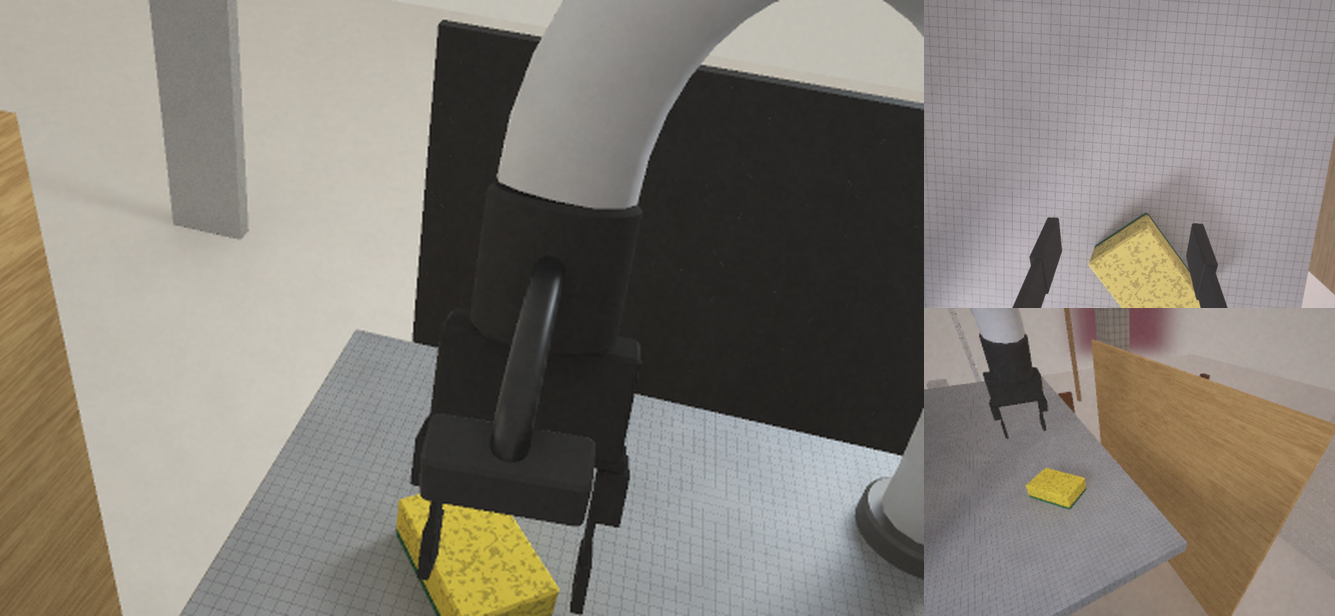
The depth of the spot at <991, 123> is 260 millimetres.
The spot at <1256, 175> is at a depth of 259 millimetres.
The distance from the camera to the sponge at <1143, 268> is 240 millimetres.
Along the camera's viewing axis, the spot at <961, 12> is 245 millimetres out.
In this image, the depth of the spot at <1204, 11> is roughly 237 millimetres.
